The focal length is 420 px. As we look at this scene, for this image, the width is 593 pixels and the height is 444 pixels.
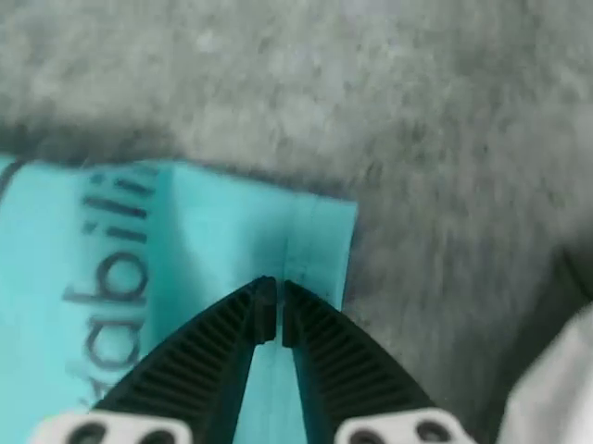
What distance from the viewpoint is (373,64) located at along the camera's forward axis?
0.121m

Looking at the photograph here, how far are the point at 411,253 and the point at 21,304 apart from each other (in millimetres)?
117

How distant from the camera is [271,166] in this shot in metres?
0.124

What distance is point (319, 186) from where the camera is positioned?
0.126 meters

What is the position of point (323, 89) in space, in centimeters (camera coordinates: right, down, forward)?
(0.5, -3.9, 12.1)

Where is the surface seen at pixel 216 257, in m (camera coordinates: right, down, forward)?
(-0.026, 0.010, 0.122)

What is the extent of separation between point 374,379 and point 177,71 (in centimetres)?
9.6

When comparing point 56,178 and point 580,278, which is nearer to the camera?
point 56,178

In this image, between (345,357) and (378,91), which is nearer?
(345,357)

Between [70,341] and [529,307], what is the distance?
0.143m

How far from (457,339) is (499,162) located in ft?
0.191

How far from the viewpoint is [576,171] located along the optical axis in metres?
0.131

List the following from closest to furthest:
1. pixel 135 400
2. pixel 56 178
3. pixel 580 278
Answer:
pixel 135 400 < pixel 56 178 < pixel 580 278

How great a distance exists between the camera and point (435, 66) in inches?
4.82

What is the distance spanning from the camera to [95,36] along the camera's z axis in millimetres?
115

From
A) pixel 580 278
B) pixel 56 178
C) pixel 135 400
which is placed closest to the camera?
pixel 135 400

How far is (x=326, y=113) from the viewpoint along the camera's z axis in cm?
12.2

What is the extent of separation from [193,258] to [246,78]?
0.054 m

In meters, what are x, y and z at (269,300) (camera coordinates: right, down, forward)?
(-0.010, 0.022, 0.116)

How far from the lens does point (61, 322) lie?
4.83 inches

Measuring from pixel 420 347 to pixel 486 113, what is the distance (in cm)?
7.6

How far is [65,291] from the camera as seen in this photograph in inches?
4.80

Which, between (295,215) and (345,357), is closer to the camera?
(345,357)
